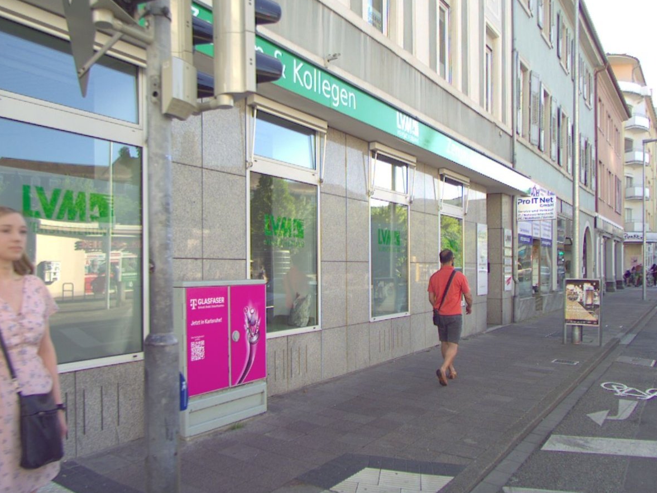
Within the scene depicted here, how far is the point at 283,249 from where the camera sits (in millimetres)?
7544

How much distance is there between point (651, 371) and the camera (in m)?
8.65

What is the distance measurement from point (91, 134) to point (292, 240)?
9.94 feet

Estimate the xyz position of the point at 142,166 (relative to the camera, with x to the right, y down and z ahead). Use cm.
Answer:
(-165, -68, 483)

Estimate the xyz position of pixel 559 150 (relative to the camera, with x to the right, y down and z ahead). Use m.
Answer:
(7.85, -3.15, 19.86)

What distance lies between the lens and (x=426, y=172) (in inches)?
400

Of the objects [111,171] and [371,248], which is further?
[371,248]

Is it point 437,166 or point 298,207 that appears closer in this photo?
point 298,207

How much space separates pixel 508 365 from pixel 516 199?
25.1 feet

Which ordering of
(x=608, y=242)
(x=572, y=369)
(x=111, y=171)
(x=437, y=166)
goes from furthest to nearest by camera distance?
(x=608, y=242), (x=437, y=166), (x=572, y=369), (x=111, y=171)

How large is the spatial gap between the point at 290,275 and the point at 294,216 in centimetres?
77

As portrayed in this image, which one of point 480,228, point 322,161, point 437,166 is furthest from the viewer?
point 480,228

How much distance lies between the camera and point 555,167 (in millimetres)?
19658

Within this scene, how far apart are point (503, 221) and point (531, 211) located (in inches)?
28.7

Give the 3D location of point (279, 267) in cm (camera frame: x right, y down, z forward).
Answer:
(-68, 28, 757)

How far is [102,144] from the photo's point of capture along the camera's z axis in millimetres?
5186

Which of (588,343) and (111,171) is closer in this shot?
(111,171)

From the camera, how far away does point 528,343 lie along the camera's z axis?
35.4 feet

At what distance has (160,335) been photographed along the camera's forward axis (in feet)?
16.0

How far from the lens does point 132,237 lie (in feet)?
16.1

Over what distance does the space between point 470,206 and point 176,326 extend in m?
8.75

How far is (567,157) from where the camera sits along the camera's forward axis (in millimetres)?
21898

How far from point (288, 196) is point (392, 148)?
2152 mm
